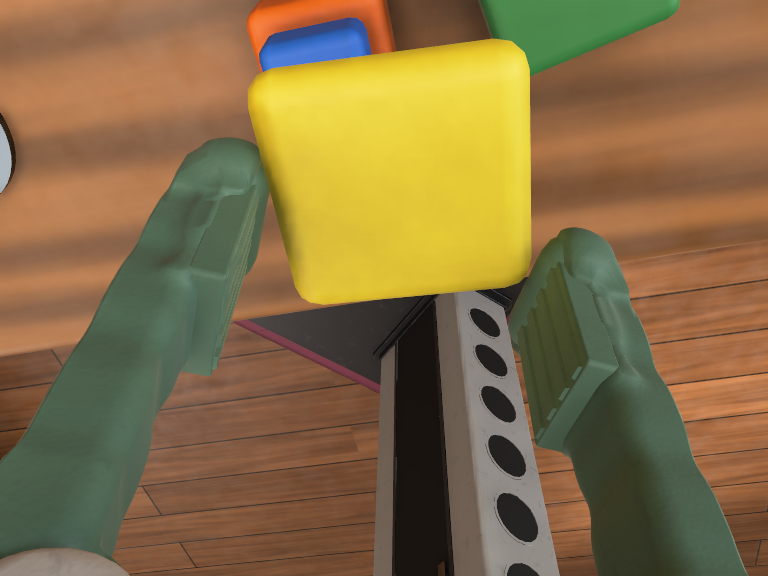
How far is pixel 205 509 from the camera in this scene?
175.9 cm

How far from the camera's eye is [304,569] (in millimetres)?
1920

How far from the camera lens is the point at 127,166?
0.29m

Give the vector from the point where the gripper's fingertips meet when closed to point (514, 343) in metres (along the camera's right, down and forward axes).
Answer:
(0.026, 0.020, 0.007)

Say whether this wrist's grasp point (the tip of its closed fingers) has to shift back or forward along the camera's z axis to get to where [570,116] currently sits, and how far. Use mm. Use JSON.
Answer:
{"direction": "forward", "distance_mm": 135}

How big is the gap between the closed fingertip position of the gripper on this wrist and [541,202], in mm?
176

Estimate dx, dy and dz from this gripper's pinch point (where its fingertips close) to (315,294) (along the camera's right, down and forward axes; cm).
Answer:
(-1.7, 0.9, -0.2)

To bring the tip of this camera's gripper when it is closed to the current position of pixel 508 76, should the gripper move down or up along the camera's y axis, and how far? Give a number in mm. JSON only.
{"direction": "up", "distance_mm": 27}

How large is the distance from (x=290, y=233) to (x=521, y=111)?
48mm

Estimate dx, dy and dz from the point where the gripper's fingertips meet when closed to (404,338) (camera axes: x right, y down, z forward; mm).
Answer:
(30, 88, 896)

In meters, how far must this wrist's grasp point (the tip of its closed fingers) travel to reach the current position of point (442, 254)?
0.01

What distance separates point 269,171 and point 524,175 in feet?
0.15

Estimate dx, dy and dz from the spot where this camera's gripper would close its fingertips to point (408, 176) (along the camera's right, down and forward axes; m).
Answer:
(0.002, -0.012, -0.018)

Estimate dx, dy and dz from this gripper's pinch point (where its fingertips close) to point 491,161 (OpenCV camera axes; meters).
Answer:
(0.016, -0.015, -0.020)

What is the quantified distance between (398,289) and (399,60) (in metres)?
0.04

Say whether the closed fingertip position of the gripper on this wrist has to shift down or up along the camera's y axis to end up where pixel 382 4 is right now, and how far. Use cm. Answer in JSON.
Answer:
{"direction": "up", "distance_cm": 9.0}

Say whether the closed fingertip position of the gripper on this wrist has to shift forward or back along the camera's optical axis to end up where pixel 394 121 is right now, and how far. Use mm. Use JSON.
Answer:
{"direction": "back", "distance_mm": 24}

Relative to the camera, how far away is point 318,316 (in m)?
1.05

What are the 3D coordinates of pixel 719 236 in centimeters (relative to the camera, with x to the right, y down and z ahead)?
(15.7, -2.4, 30.3)

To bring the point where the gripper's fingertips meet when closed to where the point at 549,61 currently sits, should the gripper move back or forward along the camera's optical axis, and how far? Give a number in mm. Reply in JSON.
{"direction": "forward", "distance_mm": 84}
